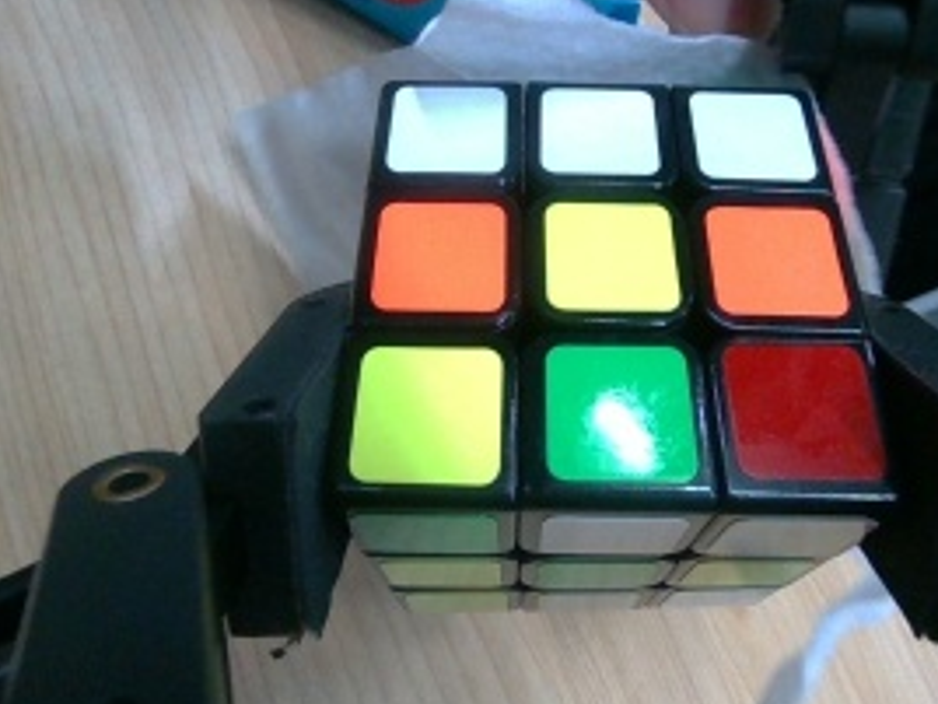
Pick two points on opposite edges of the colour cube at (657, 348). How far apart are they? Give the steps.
Real size ≈ 5.5 cm
Edge pixels: (348, 348), (869, 348)
Size in the image = 869 - 348 = 521 px
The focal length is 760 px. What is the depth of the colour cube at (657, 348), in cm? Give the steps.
Depth = focal length · real size / size in the image = 760 · 5.5 / 521 = 8.0 cm
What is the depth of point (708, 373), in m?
0.078
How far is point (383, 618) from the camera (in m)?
0.167
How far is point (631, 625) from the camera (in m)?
0.217
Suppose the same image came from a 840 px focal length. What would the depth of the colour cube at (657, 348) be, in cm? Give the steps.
Depth = focal length · real size / size in the image = 840 · 5.5 / 521 = 8.9 cm
